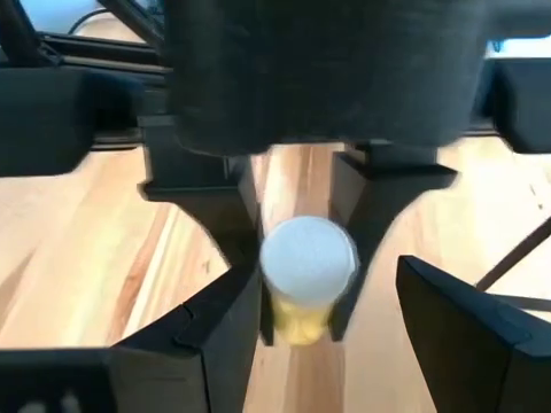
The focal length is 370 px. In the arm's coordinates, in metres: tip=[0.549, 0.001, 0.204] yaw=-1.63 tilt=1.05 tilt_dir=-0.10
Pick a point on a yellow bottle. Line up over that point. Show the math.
Yellow bottle: pixel (309, 262)
Where the gripper would land: (335, 270)
Error right in the picture ~ -0.008 m
Error up in the picture ~ -0.001 m
Picture right, in the arm's axes = (cos(yaw), sin(yaw)) = (cos(-1.63), sin(-1.63)) = (-0.059, -0.998)
Picture up, in the arm's axes = (-sin(yaw), cos(yaw)) = (0.998, -0.059)
Move = error right * picture right + error up * picture up = -0.008 * (-0.059, -0.998) + (-0.001) * (0.998, -0.059) = (-0.001, 0.008) m
Target = tip + move = (0.549, 0.001) + (-0.001, 0.008) = (0.548, 0.009) m
Distance to move = sqrt((-0.001)**2 + 0.008**2) = 0.008 m
Lined up to begin with (within 0.02 m)? 0.008 < 0.02, so yes
